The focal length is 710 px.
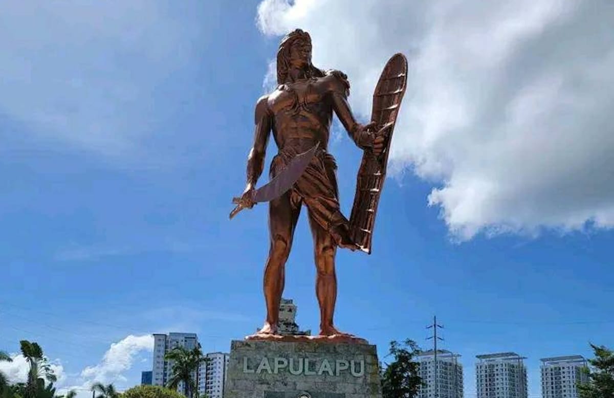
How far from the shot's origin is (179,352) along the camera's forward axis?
142 ft

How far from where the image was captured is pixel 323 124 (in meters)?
9.04

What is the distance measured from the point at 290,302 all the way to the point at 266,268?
3171cm

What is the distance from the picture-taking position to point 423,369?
2375 inches

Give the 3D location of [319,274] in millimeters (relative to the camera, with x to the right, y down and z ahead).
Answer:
(146, 924, 8617)

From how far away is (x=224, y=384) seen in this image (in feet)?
27.0

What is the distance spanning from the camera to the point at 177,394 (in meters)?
32.7

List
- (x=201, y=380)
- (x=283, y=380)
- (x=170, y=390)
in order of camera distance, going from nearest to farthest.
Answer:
1. (x=283, y=380)
2. (x=170, y=390)
3. (x=201, y=380)

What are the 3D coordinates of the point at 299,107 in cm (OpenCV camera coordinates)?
(-10, -117, 900)

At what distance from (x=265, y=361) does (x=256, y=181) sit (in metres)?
2.39

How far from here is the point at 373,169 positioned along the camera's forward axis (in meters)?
8.86

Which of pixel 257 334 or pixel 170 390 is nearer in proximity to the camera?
pixel 257 334

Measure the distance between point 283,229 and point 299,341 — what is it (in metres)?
1.39

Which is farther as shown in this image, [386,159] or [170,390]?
[170,390]

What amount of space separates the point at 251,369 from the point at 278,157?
8.66 feet

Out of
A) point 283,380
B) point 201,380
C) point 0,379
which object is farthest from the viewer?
point 201,380

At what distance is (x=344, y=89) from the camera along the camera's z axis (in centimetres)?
920

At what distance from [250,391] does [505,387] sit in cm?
5584

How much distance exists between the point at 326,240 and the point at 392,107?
6.20ft

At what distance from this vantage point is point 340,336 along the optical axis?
8.25 meters

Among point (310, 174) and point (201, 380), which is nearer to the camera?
point (310, 174)

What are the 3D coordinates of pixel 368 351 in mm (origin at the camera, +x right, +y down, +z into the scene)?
(712, 1763, 8180)

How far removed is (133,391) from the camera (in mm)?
31109
